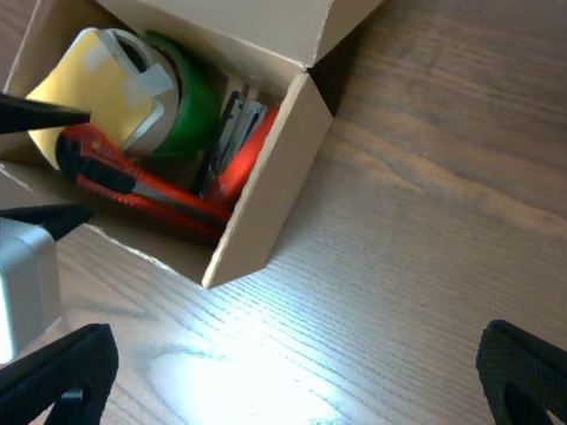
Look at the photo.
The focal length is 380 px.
[request] Swiping the yellow notepad away from the gripper: left or right, from the camera's view?
[reply] left
[request] To centre the yellow notepad in a zoomed-in view, which direction should the image itself be dragged, right or left?
[reply] right
[request] If a hook dragged the green-edged tape roll horizontally until it lined up with the picture's centre, would it move right or left?
[reply] right
[request] Is the horizontal gap from the green-edged tape roll to the right edge bigger than half the image width?
[reply] yes
